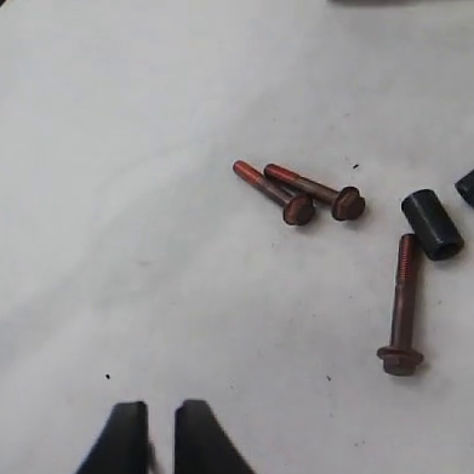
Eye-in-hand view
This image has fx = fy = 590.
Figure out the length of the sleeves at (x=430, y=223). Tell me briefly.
The length of the sleeves at (x=430, y=223) is about 4cm.
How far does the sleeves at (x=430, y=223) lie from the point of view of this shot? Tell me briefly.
The distance from the camera to the sleeves at (x=430, y=223) is 30cm.
